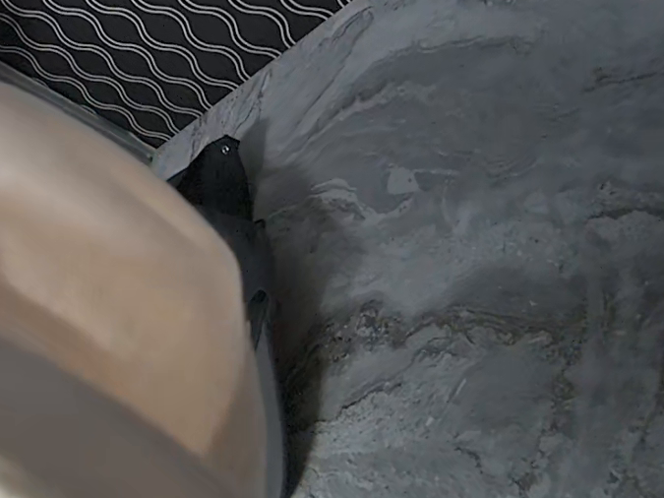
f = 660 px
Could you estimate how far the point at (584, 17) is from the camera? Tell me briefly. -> The estimated depth of the point at (584, 17) from the camera is 45.9 centimetres.
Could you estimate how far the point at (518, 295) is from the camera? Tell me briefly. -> The estimated depth of the point at (518, 295) from the camera is 41.3 centimetres.
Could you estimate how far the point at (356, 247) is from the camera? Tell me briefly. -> The estimated depth of the point at (356, 247) from the camera is 52.7 centimetres.
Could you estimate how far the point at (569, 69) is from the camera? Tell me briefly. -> The estimated depth of the point at (569, 69) from the camera is 45.2 centimetres.
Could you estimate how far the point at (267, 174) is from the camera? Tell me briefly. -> The estimated depth of the point at (267, 174) from the camera is 66.8 centimetres.
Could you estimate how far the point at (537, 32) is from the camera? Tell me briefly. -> The estimated depth of the point at (537, 32) from the camera is 48.2 centimetres.
